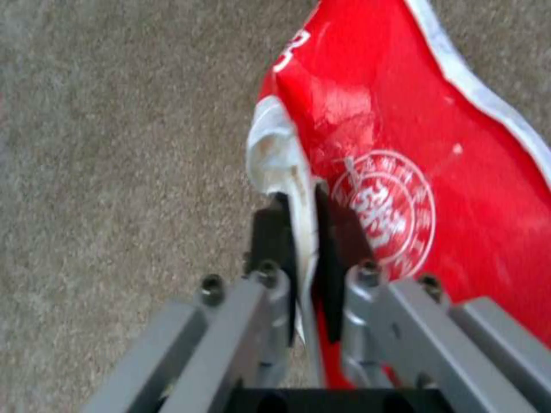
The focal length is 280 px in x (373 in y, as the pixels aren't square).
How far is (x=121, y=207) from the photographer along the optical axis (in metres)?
0.158

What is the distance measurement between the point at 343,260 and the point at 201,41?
12.2 cm

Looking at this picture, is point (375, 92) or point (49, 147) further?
point (49, 147)

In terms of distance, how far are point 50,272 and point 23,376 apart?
0.157 feet

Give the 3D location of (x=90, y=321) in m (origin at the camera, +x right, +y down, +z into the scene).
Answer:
(-0.106, 0.050, 0.158)

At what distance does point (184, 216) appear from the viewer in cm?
15.2

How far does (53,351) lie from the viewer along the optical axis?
161 mm

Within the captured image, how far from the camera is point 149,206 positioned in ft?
0.510

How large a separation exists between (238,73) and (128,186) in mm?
79

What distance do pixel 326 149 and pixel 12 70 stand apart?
20.2 centimetres

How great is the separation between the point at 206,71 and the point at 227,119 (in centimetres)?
2.4

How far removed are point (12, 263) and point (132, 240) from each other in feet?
0.270

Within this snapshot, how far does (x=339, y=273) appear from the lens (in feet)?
0.296

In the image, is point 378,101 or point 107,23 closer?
point 378,101

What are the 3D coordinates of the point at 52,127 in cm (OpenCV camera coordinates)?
(-13.6, -3.6, 16.9)

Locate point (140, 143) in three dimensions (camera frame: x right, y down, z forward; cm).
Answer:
(-7.7, -2.7, 15.8)

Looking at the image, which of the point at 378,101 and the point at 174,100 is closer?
the point at 378,101

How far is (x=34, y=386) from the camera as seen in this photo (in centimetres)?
16.2

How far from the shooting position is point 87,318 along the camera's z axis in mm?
159

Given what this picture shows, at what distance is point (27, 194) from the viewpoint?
17.0 cm

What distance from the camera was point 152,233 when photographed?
155 millimetres
